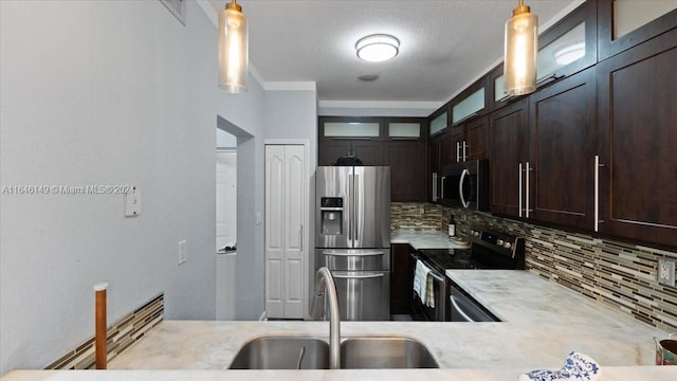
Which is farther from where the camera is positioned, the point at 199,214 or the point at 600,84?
the point at 199,214

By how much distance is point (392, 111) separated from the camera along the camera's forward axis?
419 centimetres

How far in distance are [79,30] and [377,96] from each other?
10.8ft

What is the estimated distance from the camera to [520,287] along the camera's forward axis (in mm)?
2002

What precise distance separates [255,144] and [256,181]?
38 cm

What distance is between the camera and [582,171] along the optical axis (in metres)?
1.55

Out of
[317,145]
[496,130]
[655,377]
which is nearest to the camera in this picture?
[655,377]

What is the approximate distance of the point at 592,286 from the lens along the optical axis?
1781 millimetres

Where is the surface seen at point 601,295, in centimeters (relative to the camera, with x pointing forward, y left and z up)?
(172, -143, -57)

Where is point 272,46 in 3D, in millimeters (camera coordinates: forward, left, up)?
(2486, 521, 1137)

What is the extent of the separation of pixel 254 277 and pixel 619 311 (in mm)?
2799

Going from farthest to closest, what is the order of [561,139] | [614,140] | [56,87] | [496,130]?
[496,130]
[561,139]
[614,140]
[56,87]

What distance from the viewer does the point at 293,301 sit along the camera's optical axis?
3479mm

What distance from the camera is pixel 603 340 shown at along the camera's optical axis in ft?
4.24

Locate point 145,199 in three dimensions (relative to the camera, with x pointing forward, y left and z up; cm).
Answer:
(130, 80, -4)

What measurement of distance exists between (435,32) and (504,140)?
0.91 metres

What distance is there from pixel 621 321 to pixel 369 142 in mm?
2931

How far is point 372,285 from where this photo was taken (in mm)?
3406

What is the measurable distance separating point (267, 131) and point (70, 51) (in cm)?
256

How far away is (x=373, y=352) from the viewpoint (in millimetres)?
1243

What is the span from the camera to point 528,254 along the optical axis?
2.39 meters

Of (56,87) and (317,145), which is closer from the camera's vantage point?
(56,87)
